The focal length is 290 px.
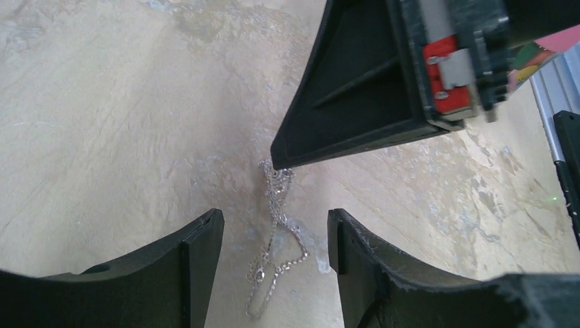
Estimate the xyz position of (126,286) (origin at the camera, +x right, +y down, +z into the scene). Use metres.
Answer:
(-0.035, 0.025, 0.060)

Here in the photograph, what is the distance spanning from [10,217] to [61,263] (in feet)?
0.146

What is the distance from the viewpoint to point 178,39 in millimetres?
272

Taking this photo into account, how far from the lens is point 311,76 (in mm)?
131

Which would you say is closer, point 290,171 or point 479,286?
point 479,286

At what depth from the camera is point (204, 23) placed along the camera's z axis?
0.289 metres

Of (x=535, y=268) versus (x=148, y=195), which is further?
(x=535, y=268)

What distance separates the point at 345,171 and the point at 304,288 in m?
0.101

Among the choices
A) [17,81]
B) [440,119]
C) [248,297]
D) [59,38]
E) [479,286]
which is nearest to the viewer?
[479,286]

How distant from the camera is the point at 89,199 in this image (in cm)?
19.6

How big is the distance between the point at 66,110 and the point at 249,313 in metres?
0.201

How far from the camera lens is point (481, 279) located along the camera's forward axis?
23.9cm

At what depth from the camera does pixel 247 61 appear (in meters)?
0.281

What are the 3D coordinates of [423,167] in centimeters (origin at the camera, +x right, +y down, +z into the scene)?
(12.0, 0.0, 27.5)

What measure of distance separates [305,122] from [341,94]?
0.023 m

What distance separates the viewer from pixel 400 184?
26.1cm

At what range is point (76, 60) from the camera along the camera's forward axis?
239mm

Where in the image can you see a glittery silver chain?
(277,229)
